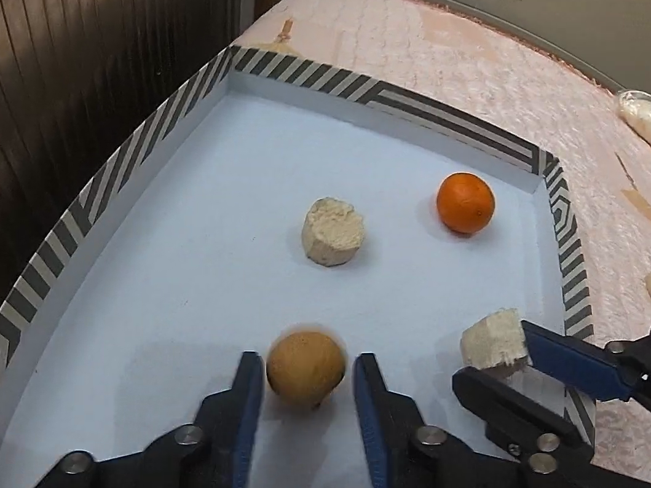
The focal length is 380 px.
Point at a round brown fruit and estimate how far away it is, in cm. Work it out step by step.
Location: (305, 363)
Opposite edges: (277, 394), (331, 337)
Apparent size = √((331 − 277)² + (394 − 337)²) = 79 px
Actual size ≈ 2.5 cm
Depth = focal length × actual size / apparent size = 380 × 2.5 / 79 = 12.0 cm
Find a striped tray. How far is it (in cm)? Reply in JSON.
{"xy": [318, 94], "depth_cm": 21.7}
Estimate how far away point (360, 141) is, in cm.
22.0
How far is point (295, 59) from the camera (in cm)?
20.3
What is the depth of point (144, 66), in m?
0.38
